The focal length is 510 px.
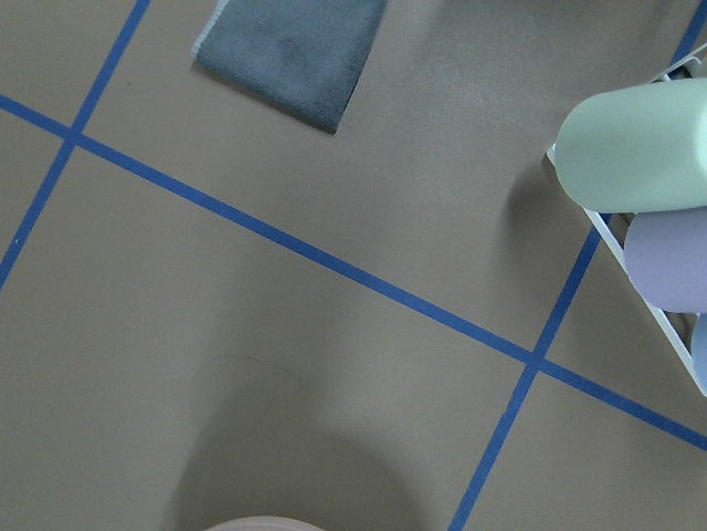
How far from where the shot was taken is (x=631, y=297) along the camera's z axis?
0.388 meters

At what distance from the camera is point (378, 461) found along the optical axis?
1.267 ft

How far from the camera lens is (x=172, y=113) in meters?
0.400

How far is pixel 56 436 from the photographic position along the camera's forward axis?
1.281ft

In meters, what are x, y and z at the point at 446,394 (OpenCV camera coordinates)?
(0.070, 0.099, 0.388)

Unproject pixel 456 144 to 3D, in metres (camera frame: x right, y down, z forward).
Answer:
(0.079, -0.092, 0.395)

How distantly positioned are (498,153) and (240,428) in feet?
0.950

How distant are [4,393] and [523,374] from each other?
39.8cm

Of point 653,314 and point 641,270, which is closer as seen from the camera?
point 641,270

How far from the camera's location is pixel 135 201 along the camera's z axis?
1.304ft

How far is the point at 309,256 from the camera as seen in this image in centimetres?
39.4

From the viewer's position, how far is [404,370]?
0.389 metres

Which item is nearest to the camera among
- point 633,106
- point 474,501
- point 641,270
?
point 633,106

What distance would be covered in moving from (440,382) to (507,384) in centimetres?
5.1

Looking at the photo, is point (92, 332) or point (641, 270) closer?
point (641, 270)

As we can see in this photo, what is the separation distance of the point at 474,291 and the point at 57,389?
32.9 cm

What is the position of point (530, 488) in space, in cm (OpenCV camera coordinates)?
(13.2, 16.9, 38.4)

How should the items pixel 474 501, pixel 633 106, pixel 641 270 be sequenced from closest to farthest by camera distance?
1. pixel 633 106
2. pixel 641 270
3. pixel 474 501

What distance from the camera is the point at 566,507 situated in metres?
0.383

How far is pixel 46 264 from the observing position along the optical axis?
1.300 feet

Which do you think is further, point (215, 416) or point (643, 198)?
point (215, 416)

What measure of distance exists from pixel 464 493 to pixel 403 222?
210 mm

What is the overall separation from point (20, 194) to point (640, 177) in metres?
0.433
